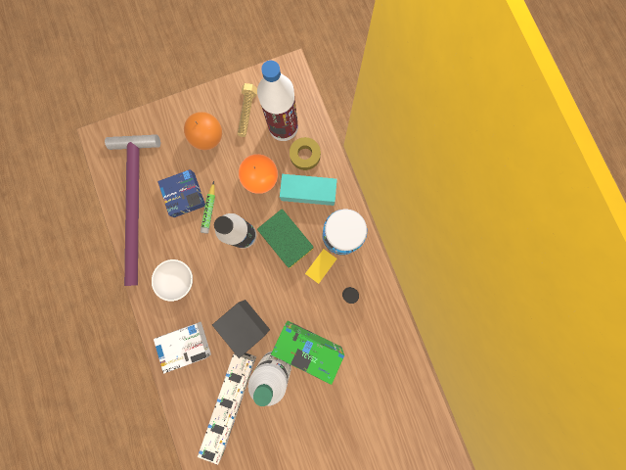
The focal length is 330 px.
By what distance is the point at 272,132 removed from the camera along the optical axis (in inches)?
27.95

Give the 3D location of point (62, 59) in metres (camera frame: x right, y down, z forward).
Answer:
(-1.236, -0.865, 1.606)

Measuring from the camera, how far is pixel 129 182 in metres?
0.703

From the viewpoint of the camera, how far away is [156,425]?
4.618 ft

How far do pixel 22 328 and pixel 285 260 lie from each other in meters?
1.515

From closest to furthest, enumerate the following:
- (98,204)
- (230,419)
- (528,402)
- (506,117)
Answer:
(506,117) < (230,419) < (528,402) < (98,204)

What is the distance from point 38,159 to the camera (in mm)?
1549

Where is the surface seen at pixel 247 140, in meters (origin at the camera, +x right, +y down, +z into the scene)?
(-0.147, -0.214, 0.738)

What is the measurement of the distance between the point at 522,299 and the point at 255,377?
1.632 feet

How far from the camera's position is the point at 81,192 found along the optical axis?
60.18 inches

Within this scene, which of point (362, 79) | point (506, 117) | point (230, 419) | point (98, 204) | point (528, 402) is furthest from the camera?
point (98, 204)

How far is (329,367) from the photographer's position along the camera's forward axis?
0.608 metres

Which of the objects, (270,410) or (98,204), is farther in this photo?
(98,204)

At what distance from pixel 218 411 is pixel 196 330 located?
0.162 meters

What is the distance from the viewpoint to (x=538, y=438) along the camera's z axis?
28.76 inches

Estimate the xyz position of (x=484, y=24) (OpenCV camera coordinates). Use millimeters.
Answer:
(234, -286, 445)

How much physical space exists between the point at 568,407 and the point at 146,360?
1489 millimetres

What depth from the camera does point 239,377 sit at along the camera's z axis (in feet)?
2.108

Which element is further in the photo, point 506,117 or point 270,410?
point 270,410

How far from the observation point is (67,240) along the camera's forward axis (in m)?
1.503

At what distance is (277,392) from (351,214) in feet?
1.099

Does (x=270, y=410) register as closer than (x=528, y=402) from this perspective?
Yes

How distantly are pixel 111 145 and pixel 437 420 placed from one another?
90.5 cm
